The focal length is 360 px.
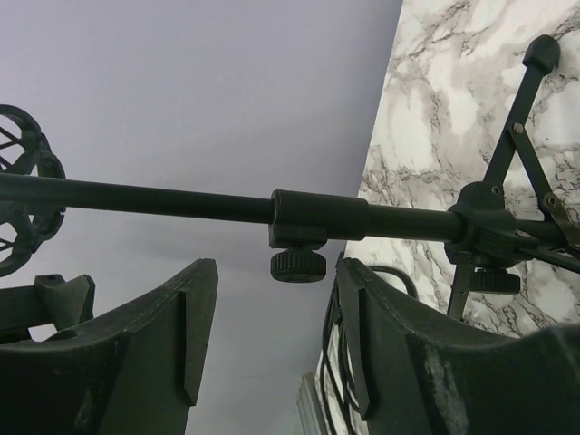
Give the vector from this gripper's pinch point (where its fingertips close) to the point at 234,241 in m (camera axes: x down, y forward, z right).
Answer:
(0.012, 0.367, -0.078)

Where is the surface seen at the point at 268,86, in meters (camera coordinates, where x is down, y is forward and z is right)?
(-0.167, 0.446, -0.030)

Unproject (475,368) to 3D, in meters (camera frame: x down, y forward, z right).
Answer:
(0.019, 0.046, 0.024)

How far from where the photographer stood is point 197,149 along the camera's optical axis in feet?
1.518

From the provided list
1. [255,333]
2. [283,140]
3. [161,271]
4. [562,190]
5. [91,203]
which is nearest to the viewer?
[91,203]

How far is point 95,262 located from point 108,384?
1.650 ft

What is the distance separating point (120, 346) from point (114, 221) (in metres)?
0.466

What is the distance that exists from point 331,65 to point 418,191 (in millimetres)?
217

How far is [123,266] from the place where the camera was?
1.666 ft

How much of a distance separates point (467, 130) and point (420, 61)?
114 millimetres

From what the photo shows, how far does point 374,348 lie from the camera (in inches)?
3.58

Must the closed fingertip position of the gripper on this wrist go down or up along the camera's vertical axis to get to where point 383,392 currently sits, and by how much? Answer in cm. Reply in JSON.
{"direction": "down", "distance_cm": 2.1}

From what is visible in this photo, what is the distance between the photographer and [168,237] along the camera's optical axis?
50.1cm

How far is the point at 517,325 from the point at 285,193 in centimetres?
16.9

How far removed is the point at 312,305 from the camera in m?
0.576

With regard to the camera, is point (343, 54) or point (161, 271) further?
point (161, 271)

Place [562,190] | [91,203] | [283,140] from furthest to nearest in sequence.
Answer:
[283,140]
[562,190]
[91,203]

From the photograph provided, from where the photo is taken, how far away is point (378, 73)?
0.459 metres

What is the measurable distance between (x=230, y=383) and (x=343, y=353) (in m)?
0.264

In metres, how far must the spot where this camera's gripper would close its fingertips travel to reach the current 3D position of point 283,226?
0.019

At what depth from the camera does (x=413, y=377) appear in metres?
0.062

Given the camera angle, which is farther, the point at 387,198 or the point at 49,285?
the point at 387,198

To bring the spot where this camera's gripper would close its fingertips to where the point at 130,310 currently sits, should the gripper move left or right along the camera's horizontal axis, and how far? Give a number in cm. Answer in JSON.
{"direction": "left", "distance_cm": 3.5}

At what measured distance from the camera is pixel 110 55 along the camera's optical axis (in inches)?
16.15

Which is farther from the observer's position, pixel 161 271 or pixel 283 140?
pixel 161 271

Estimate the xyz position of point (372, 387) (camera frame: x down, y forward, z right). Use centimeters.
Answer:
(4.6, 9.6, 2.2)

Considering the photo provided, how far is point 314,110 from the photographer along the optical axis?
465mm
